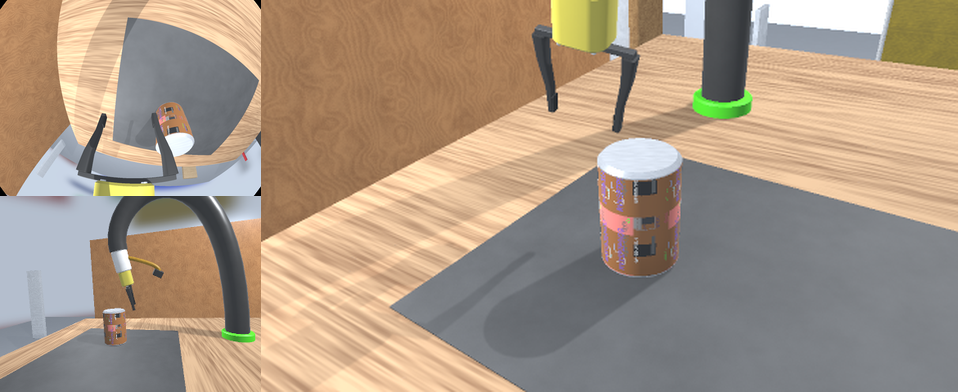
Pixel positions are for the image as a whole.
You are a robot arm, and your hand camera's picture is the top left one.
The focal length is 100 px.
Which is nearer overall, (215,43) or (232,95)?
(215,43)

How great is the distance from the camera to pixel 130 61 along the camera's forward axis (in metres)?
0.204

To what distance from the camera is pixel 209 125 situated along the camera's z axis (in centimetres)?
23.5

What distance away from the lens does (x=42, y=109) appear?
1.066 feet

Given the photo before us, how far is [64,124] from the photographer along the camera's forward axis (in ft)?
1.639

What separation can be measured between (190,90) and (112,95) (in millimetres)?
198

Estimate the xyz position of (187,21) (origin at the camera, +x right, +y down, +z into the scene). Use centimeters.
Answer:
(12.0, -16.2, 13.7)

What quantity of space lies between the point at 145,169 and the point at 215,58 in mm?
2834

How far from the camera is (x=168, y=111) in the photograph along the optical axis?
0.193 metres

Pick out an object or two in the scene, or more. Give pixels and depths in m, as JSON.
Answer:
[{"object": "can", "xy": [175, 128], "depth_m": 0.146}]

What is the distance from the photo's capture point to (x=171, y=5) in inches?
5.01

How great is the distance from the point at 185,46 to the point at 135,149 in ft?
1.216

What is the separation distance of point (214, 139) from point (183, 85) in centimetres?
28.1

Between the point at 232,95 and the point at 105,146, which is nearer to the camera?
the point at 232,95

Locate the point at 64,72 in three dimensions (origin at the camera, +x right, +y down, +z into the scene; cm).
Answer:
(-20.6, -8.1, 25.2)

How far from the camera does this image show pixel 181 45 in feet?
0.542

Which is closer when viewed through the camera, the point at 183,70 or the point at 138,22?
the point at 138,22

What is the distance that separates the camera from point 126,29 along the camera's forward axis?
0.568ft
